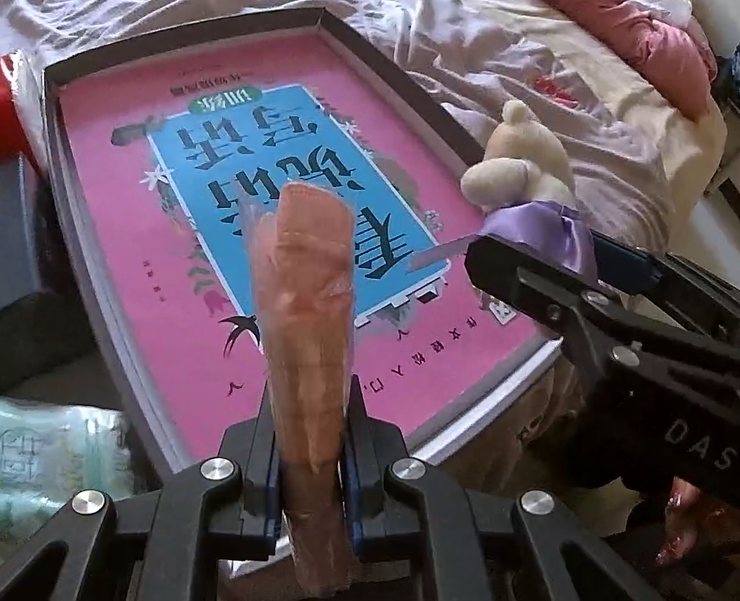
Is the shallow box at (340, 31) farther from the camera than the surface at (294, 255)?
1. Yes 2. No
Answer: 1.
Is the surface at (511, 96) farther from the camera than the surface at (577, 356)?
1. Yes 2. No
Answer: 1.
Is the surface at (9, 375) farther from the camera than the surface at (156, 239)?
1. Yes 2. No
Answer: 2.
Is the surface at (295, 354) farther from the camera than the surface at (496, 213)?
1. No 2. Yes
Answer: 1.
